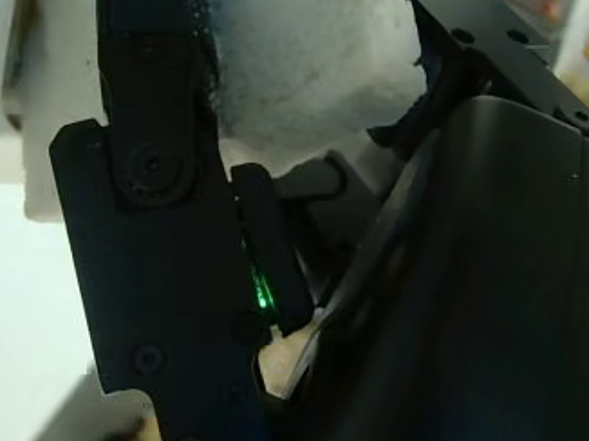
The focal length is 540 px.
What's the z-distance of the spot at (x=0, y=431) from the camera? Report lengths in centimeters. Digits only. 54.9
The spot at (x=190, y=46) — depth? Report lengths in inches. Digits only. 3.2
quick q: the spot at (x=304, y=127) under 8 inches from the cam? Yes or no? Yes.
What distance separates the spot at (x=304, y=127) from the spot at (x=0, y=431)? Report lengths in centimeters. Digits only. 58.5
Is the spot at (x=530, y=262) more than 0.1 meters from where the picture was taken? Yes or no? No.
